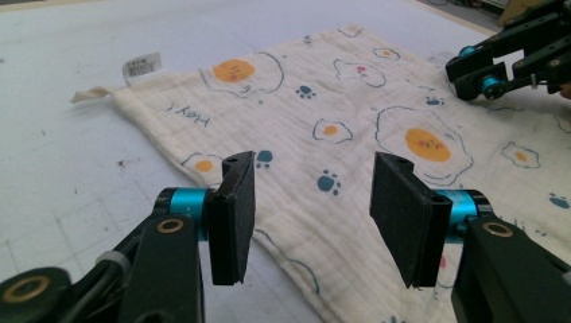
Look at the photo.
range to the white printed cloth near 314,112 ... 9.3 inches.
